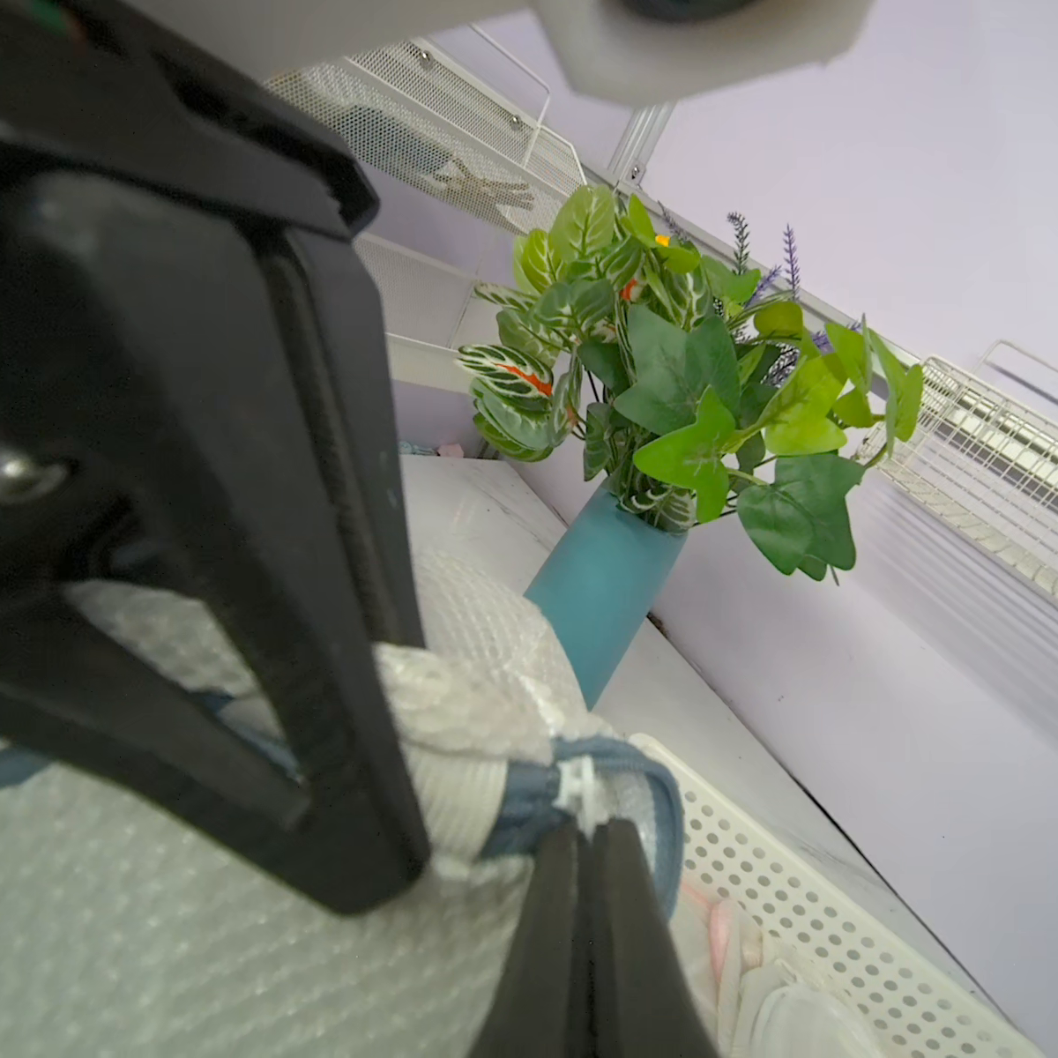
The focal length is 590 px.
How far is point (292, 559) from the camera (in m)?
0.06
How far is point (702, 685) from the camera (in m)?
0.69
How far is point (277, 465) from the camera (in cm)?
6.4
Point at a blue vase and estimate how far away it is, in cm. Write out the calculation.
Pixel: (598, 582)
Edge pixels: (542, 566), (640, 623)
Size in pixels = √((640 − 542)² + (623 − 566)²) = 113 px
Real size ≈ 8.1 cm
Distance = focal length × real size ÷ size in pixels = 590 × 8.1 ÷ 113 = 42.3 cm
